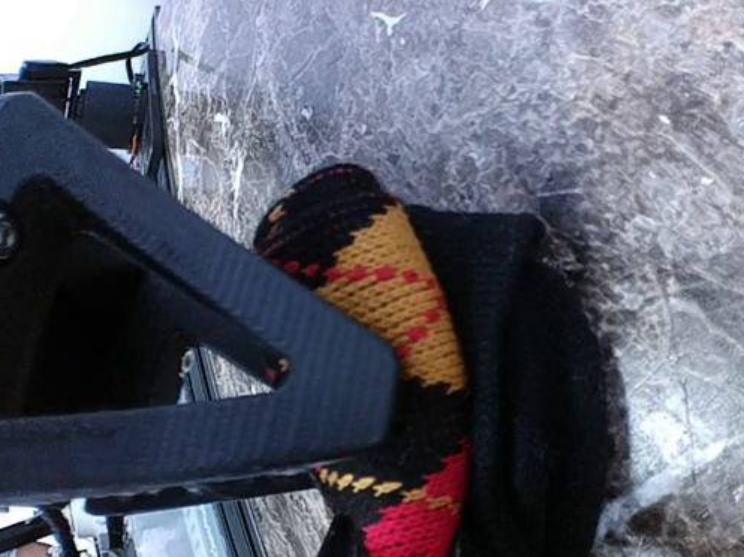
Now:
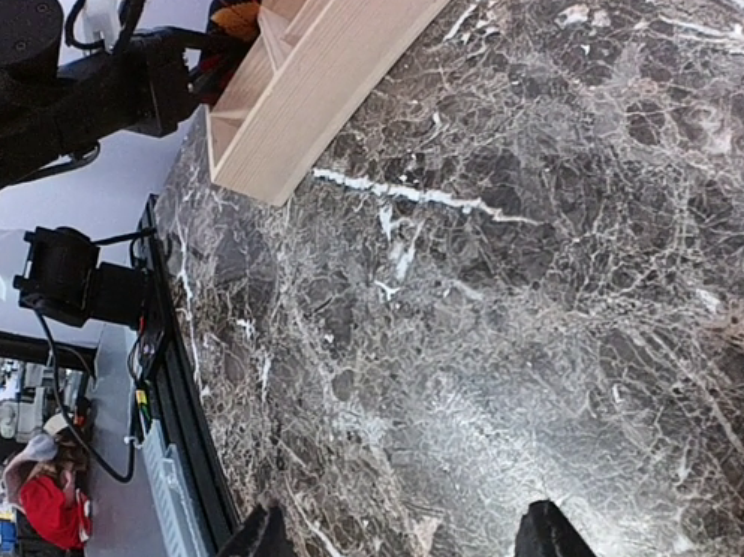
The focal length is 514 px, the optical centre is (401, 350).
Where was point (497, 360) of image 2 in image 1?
[591, 112]
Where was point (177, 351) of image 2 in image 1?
[166, 168]
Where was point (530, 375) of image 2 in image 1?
[669, 143]
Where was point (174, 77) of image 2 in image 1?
out of view
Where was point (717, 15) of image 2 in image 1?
out of view
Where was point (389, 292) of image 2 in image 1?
[391, 23]
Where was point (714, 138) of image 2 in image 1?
out of view
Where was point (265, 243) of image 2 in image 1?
[245, 11]
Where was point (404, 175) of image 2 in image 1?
out of view
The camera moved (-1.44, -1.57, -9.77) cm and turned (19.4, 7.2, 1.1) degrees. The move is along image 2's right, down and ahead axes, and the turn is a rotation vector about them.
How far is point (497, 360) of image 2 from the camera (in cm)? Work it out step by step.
Same point in image 1: (591, 112)
Lens distortion: too large to triangulate
Estimated depth ≈ 18.4 cm
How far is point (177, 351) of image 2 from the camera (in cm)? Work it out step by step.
Same point in image 1: (166, 168)
Lens distortion: too large to triangulate
Estimated depth ≈ 43.1 cm
